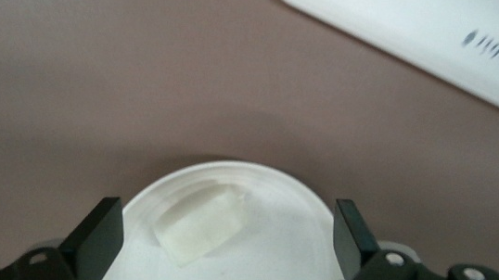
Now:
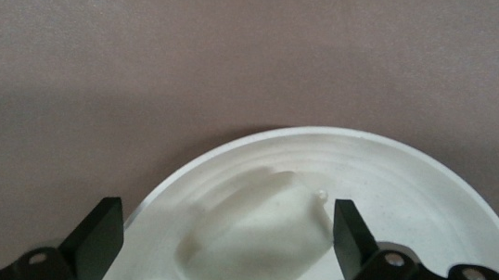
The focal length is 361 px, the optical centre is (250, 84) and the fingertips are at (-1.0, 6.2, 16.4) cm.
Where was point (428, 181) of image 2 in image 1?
[305, 197]
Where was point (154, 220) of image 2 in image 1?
[141, 206]
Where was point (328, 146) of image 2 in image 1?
[250, 172]
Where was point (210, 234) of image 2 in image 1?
[176, 216]
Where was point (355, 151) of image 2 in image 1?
[266, 177]
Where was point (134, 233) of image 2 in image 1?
[127, 214]
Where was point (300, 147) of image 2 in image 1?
[232, 170]
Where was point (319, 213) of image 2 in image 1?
[238, 208]
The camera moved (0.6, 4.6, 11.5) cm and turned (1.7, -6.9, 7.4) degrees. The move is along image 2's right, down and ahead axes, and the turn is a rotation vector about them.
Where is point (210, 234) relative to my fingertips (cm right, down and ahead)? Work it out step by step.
Match in image 1: (176, 216)
Lens distortion: small, but the parallax is too slight for a reliable depth
Depth ≈ 17.4 cm
Right of the camera = (x - centre x) × depth / focal length = (210 - 250) × 17.4 / 361 = -1.9 cm
Down from the camera = (y - centre y) × depth / focal length = (234 - 84) × 17.4 / 361 = 7.2 cm
From the fingertips = (right, down, depth) - fingertips = (-1.9, 7.2, 17.4) - (-1.0, 6.2, 16.4) = (-0.9, 1.0, 1.0) cm
Would closing now pinch that exact spot? maybe
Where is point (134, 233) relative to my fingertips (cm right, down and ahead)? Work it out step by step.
Match in image 1: (127, 214)
Lens distortion: small
With the camera's turn undone = (127, 214) rotated by (-1.7, 6.9, -7.4) degrees = (190, 234)
Disparity in x = 190 - 134 = 56 px
Pixels from centre = 190 - 250 = -60 px
Depth = (focal length × move right - pixels from centre × move ahead) / disparity = (361 × 0.6 - (-60) × 11.5) / 56 = (216.6 - (-690)) / 56 = 906.6 / 56 = 16.2 cm
Right of the camera = (x - centre x) × depth / focal length = (134 - 250) × 16.2 / 361 = -5.2 cm
Down from the camera = (y - centre y) × depth / focal length = (233 - 84) × 16.2 / 361 = 6.7 cm
From the fingertips = (right, down, depth) - fingertips = (-5.2, 6.7, 16.2) - (-1.0, 6.2, 16.4) = (-4.2, 0.5, -0.2) cm
Would closing now pinch that exact spot? maybe
